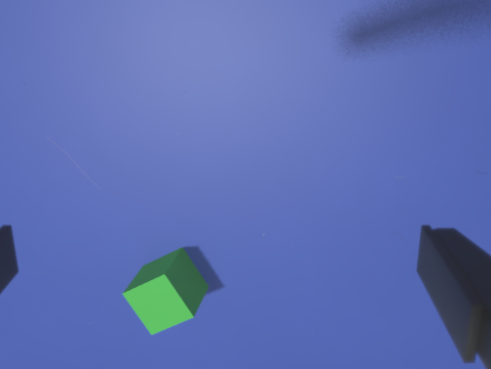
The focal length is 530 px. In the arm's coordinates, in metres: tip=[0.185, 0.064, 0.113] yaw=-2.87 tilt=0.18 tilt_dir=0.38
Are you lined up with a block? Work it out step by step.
Block: at (166, 291)
Going straight down, the gripper lands at: (305, 82)
Offset right in the picture ≈ -0.075 m
Offset up in the picture ≈ -0.121 m
Picture right, in the arm's axes = (cos(yaw), sin(yaw)) = (cos(-2.87), sin(-2.87)) = (-0.963, -0.268)
Picture up, in the arm's axes = (-sin(yaw), cos(yaw)) = (0.268, -0.963)
Move = offset right · picture right + offset up · picture up = -0.075 · (-0.963, -0.268) + (-0.121) · (0.268, -0.963) = (0.040, 0.137) m
Target = tip + move = (0.185, 0.064) + (0.040, 0.137) = (0.225, 0.201) m
Distance to move = √(0.040² + 0.137²) = 0.143 m
Lined up (within 0.02 m)? 0.143 ≥ 0.02, so no
